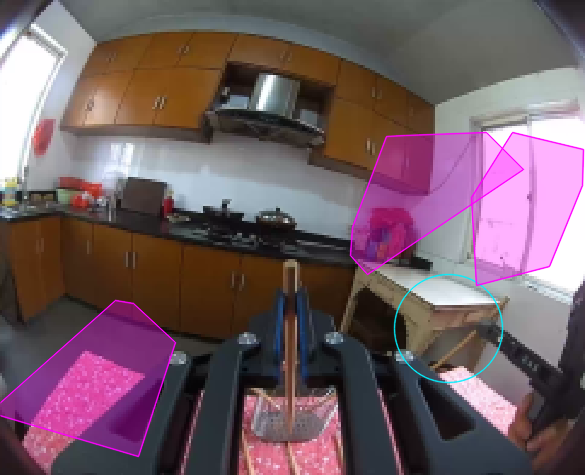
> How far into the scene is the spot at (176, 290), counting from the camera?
127.1 cm
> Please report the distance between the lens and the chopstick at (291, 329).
11.0 cm
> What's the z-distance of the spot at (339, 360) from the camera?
6.8 cm
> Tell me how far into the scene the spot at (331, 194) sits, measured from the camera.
194.9 cm
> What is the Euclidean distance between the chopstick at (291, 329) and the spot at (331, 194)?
191.9 cm
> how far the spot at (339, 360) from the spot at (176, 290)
144.6 cm
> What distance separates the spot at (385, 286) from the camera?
108.6 cm
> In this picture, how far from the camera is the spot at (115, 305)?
119.1 cm
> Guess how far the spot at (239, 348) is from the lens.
7.1 cm
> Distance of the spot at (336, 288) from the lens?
148.2 cm
